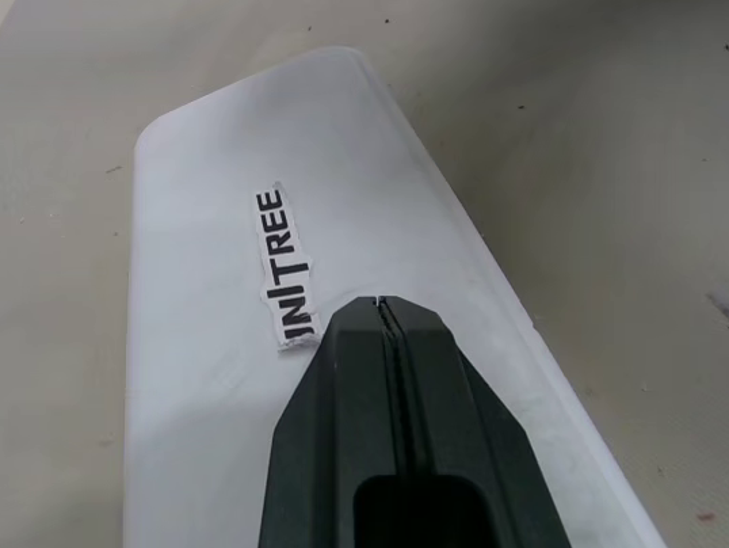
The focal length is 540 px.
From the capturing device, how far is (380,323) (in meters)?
0.080

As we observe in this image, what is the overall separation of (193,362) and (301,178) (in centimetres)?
5.2

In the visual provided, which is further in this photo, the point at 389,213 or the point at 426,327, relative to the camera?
the point at 389,213

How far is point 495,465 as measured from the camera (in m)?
0.061

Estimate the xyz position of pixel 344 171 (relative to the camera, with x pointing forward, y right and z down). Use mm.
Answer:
(130, -5, -25)

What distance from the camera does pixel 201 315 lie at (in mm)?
116

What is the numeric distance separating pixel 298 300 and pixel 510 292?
42 millimetres

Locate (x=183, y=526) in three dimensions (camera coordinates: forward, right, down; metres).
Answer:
(0.091, -0.031, 0.044)

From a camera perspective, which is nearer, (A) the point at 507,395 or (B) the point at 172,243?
(A) the point at 507,395

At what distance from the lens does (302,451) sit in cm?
6.3

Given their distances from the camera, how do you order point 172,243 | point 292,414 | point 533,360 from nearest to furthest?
1. point 292,414
2. point 533,360
3. point 172,243

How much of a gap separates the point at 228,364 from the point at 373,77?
0.096 meters

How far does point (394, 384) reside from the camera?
69mm

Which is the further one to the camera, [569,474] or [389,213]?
[389,213]

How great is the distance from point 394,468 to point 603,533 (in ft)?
0.130

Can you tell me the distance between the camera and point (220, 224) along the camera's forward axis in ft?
0.428

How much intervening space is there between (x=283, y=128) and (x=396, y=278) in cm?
6.4

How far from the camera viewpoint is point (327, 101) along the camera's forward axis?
0.151 m

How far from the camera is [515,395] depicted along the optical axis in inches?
3.53

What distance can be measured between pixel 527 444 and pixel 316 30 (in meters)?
0.236

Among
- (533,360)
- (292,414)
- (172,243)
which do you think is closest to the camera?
(292,414)

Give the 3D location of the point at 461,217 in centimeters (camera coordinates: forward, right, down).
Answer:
(11.7, 2.1, -1.2)

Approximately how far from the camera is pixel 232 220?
130 mm
